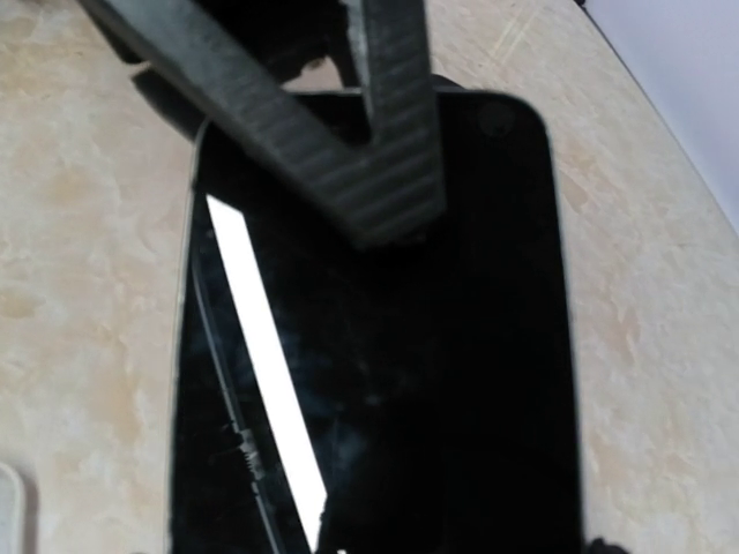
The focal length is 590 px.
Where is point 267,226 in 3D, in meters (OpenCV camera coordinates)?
(-0.017, -0.009, 0.105)

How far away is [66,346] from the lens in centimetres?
24.4

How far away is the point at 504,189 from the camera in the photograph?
0.106 metres

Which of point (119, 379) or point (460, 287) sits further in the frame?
point (119, 379)

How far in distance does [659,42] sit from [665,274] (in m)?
0.311

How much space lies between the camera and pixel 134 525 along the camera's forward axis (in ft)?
0.712

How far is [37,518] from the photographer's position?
8.04 inches

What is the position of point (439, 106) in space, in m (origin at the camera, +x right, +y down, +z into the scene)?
(0.015, -0.033, 0.111)

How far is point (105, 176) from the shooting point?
29.6 cm

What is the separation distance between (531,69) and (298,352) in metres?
0.479

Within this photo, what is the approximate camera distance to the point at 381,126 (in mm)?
89

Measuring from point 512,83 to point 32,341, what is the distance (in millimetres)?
410

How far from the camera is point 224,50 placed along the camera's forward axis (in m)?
0.083

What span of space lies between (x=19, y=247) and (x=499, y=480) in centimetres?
25.5

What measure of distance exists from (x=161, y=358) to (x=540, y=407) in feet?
0.667

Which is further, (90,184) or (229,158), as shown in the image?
(90,184)

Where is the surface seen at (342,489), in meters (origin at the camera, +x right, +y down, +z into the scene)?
(-0.003, 0.034, 0.092)

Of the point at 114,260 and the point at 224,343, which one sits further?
the point at 114,260

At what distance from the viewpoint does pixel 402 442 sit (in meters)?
0.094

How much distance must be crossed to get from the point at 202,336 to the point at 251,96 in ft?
0.137

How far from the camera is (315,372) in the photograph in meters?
0.098

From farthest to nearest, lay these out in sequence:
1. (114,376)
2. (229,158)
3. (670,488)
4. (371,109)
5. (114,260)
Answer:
(670,488) → (114,260) → (114,376) → (229,158) → (371,109)

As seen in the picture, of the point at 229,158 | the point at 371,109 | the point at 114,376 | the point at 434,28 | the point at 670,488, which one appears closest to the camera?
the point at 371,109
